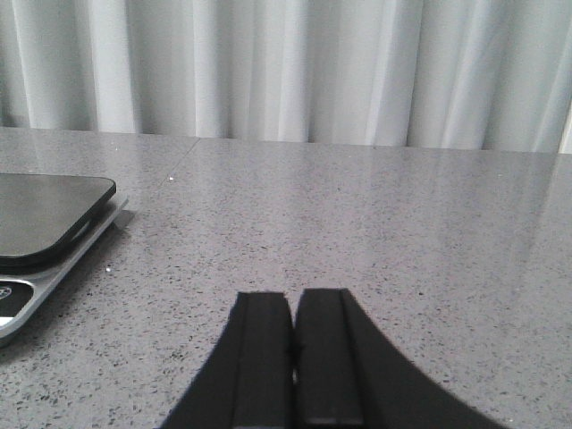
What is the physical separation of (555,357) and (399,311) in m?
0.089

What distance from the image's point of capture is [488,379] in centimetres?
23.7

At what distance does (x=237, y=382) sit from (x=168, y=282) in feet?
0.807

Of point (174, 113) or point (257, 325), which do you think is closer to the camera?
point (257, 325)

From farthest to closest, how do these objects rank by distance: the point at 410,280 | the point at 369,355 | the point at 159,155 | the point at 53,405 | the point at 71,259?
the point at 159,155 > the point at 410,280 > the point at 71,259 > the point at 53,405 > the point at 369,355

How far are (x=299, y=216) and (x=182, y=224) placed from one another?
0.361 ft

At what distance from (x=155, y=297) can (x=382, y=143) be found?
49.7 centimetres

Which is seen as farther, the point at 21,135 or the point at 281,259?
the point at 21,135

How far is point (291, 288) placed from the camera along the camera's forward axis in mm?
309

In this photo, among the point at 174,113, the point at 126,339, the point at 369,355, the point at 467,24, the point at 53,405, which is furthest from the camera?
the point at 174,113

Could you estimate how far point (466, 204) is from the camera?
0.472m

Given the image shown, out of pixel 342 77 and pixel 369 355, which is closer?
pixel 369 355

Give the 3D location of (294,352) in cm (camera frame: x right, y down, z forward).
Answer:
(0.2, 3.0, 8.8)

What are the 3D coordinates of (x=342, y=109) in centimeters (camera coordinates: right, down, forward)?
(9.4, -14.9, 69.2)

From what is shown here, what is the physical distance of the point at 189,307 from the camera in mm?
283

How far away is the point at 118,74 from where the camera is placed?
2.175 feet

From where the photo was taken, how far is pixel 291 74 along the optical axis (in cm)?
65.7

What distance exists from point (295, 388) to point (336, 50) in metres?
0.640

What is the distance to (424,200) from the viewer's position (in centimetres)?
47.8

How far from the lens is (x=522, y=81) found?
672 mm

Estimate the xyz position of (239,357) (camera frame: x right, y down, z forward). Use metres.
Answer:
(-0.008, 0.028, 0.082)

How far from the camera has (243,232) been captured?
386 mm

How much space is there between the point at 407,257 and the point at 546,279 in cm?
10.1
